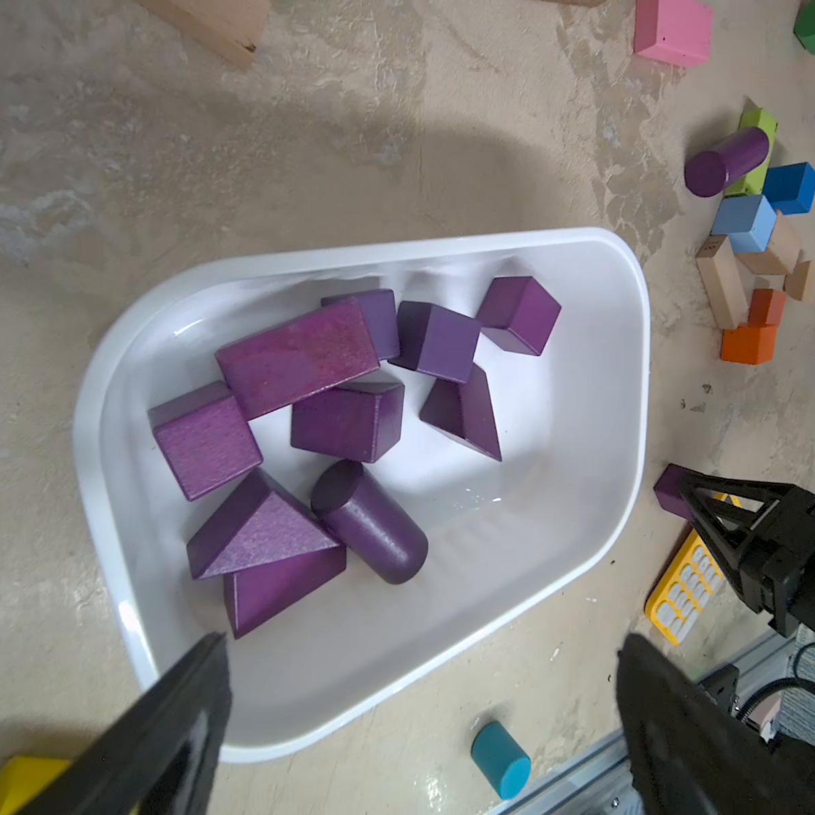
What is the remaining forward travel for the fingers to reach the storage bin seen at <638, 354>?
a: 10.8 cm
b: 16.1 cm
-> b
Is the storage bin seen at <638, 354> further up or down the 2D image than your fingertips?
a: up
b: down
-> a
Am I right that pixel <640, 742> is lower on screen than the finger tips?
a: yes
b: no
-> a
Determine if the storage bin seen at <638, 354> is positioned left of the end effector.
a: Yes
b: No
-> b
